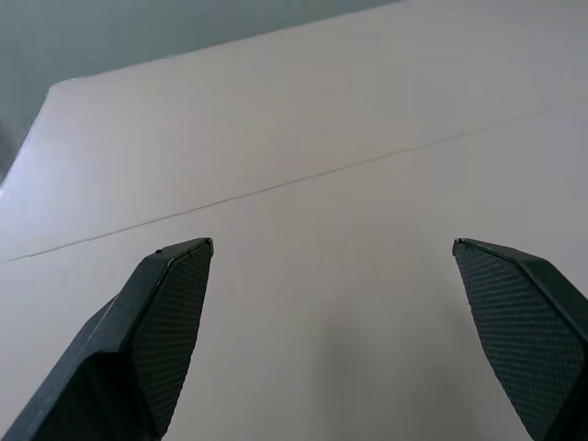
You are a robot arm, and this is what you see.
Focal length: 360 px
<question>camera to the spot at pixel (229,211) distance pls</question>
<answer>The camera is 26.9 cm from the spot at pixel (229,211).</answer>
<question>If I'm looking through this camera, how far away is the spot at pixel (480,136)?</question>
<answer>I'd say 29.0 cm.</answer>
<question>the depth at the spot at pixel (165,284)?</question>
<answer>It's about 6.9 cm away.</answer>
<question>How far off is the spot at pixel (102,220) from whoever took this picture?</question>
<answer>Around 28.7 cm.</answer>
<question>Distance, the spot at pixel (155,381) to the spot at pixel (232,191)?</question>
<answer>roughly 22.7 cm</answer>
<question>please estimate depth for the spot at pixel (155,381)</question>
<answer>Maybe 6.6 cm.</answer>
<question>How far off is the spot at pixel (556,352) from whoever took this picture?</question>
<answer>About 6.3 cm from the camera.</answer>
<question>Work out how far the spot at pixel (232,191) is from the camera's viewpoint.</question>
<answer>Roughly 28.5 cm from the viewpoint.</answer>
